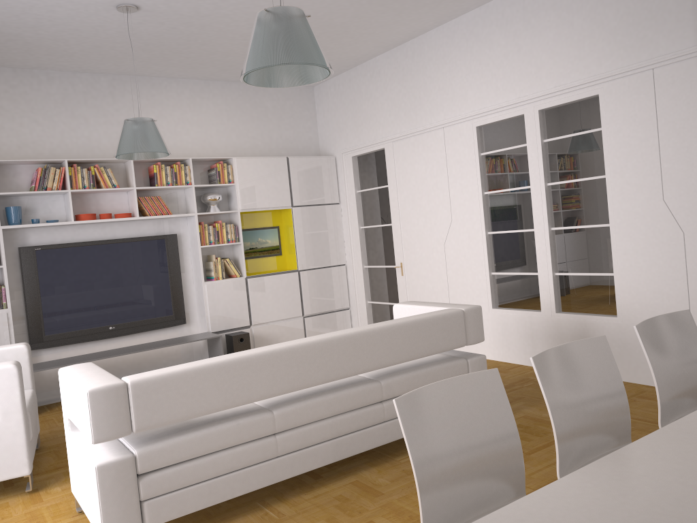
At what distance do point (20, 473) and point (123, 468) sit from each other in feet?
4.57

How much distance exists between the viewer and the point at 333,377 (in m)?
3.53

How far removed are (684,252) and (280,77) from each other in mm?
3281

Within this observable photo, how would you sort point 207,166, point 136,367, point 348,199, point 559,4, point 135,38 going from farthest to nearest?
point 348,199 → point 207,166 → point 136,367 → point 135,38 → point 559,4

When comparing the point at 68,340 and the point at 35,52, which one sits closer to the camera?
the point at 35,52

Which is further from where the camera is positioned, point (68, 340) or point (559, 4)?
point (68, 340)

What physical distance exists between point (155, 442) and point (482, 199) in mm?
4126

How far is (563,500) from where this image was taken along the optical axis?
5.09ft

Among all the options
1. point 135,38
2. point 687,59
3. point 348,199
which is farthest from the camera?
point 348,199

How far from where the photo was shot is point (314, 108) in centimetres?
844

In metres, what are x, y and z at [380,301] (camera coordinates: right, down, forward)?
(0.45, 0.72, 8.32)

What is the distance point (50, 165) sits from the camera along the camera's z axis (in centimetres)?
627

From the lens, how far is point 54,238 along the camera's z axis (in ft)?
21.2

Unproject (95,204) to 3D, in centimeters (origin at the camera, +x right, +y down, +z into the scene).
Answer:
(-281, -49, 670)

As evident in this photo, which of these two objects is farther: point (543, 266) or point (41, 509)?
point (543, 266)

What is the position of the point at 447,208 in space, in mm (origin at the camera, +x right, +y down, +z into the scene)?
(1066, -439, 6496)

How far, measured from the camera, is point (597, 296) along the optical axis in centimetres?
517

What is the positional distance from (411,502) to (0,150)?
5.54m

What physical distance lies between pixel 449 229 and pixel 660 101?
8.23 ft

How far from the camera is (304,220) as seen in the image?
7.85m

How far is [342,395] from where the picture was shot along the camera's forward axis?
3.57m

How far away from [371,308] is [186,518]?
4.89m

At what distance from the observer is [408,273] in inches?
281
